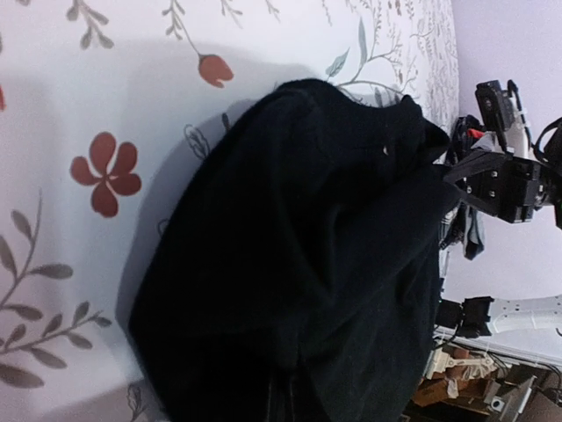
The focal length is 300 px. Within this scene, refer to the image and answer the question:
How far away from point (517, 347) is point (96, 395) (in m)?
1.055

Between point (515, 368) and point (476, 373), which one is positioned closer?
point (515, 368)

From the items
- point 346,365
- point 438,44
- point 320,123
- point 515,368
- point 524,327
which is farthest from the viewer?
point 515,368

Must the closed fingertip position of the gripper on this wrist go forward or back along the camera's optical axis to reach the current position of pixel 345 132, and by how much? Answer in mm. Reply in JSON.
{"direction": "forward", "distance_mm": 27}

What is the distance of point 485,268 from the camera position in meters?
0.684

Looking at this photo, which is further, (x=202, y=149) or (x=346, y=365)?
(x=346, y=365)

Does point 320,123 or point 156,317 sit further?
point 320,123

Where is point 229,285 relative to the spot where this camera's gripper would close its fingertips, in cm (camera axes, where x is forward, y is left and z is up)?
(-2.4, 1.2, 3.3)

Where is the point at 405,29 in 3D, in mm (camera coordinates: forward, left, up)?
(202, -104, 146)

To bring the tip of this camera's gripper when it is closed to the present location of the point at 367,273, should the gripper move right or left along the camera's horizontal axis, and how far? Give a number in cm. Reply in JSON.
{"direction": "right", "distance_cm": 3.6}

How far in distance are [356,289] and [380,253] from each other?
2.2 centimetres

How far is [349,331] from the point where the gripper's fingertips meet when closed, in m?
0.050

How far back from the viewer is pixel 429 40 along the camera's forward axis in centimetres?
28.3

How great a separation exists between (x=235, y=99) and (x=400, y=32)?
0.609 ft

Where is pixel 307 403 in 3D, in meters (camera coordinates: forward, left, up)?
(0.061, -0.007, -0.047)

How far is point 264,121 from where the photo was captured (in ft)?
0.265

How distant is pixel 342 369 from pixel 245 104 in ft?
0.421

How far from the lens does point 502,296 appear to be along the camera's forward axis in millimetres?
661

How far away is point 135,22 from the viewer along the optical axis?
54 mm

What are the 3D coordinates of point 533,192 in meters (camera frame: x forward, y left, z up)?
(0.231, -0.263, 0.015)

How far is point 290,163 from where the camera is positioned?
9.3 cm

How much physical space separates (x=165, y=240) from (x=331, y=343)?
0.293ft

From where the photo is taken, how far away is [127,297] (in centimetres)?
6.4

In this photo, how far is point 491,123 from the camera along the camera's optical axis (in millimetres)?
264

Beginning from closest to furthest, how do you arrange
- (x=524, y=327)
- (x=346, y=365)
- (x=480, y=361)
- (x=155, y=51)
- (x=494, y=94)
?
1. (x=155, y=51)
2. (x=346, y=365)
3. (x=494, y=94)
4. (x=524, y=327)
5. (x=480, y=361)

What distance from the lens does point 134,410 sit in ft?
0.217

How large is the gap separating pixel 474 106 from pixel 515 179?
0.464m
